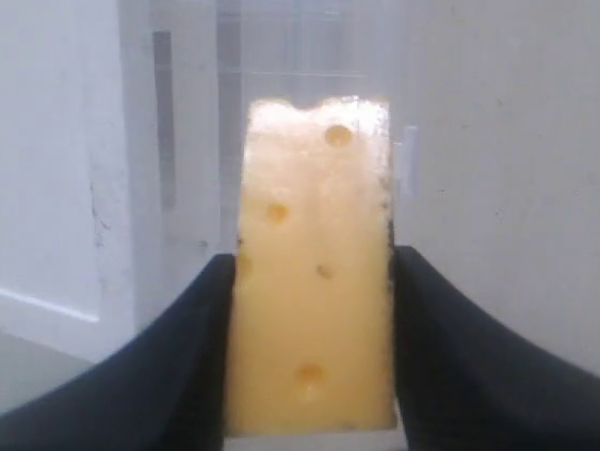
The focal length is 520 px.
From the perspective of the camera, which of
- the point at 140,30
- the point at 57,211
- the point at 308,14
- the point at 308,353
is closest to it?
the point at 308,353

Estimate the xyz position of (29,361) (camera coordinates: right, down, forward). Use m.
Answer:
(-0.235, 0.118, 0.473)

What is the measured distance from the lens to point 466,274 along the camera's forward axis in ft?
1.30

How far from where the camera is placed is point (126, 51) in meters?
0.19

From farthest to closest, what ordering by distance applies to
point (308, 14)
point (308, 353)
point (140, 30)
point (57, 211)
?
1. point (308, 14)
2. point (57, 211)
3. point (140, 30)
4. point (308, 353)

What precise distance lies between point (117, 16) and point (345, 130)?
11.9 centimetres

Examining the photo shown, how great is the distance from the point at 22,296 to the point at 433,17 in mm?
313

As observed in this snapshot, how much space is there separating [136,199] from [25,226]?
0.07 metres

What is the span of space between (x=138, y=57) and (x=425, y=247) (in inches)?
10.75

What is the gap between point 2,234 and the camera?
0.794ft

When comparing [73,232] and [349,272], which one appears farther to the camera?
[73,232]

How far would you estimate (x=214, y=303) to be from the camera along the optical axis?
0.10 m

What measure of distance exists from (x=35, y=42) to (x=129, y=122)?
5.9 centimetres

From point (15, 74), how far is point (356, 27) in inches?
10.01

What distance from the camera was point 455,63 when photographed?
36.9 cm

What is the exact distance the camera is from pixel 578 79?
1.111 feet

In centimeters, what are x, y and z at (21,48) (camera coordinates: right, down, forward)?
(-11.6, -7.4, 21.7)

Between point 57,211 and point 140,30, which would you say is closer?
point 140,30

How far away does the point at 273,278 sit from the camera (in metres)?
0.11

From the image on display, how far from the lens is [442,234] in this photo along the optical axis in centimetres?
39.7

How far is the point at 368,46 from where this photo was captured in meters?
0.39

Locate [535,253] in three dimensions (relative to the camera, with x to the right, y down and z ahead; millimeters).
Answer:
(165, 19, 371)

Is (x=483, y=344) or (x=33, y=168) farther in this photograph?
(x=33, y=168)
